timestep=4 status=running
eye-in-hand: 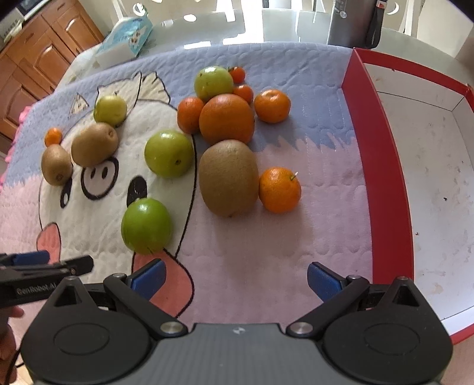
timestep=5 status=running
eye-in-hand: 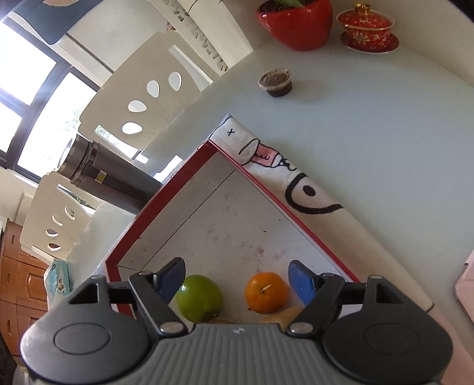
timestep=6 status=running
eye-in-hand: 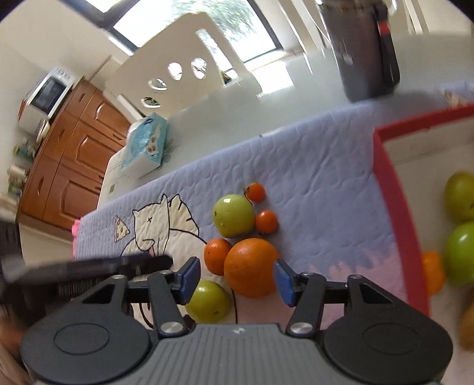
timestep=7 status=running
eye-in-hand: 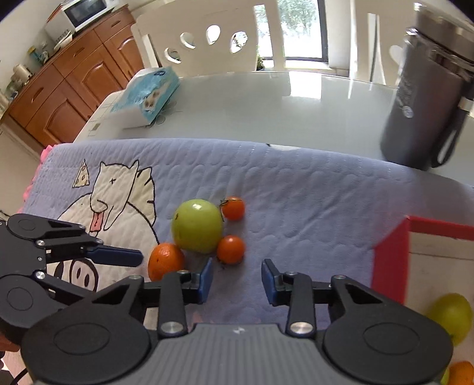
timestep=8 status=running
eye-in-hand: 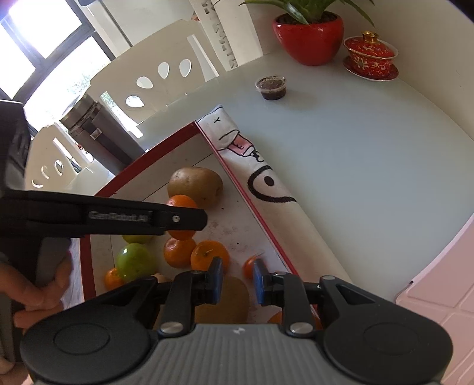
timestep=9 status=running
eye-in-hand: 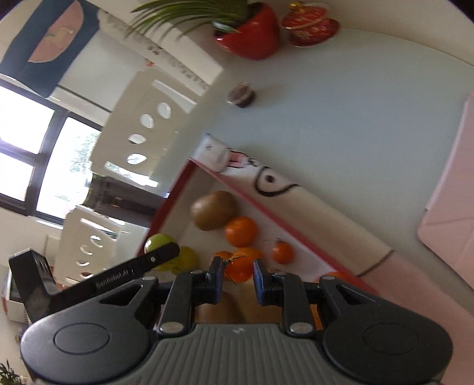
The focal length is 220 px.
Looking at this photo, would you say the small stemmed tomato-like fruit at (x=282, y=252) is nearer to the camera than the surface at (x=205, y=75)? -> yes
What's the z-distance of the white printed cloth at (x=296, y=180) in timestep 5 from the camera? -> 23 cm
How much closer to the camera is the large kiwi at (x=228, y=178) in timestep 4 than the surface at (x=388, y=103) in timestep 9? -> 6 cm
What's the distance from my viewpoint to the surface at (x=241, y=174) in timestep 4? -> 17 cm
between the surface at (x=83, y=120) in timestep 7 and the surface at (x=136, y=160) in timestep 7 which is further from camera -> the surface at (x=83, y=120) in timestep 7
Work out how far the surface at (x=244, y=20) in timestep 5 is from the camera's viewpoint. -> 36 cm
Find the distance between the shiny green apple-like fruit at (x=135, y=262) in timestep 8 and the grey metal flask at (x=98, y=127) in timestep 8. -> 23 cm
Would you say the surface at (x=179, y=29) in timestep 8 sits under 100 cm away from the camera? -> yes
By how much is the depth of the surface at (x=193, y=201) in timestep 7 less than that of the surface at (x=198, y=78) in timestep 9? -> 54 cm
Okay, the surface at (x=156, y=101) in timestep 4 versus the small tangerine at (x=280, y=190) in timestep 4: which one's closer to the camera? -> the small tangerine at (x=280, y=190) in timestep 4
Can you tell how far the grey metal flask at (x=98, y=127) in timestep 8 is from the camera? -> 28 cm
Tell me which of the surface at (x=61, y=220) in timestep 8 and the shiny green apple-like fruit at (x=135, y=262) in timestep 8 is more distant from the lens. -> the shiny green apple-like fruit at (x=135, y=262) in timestep 8
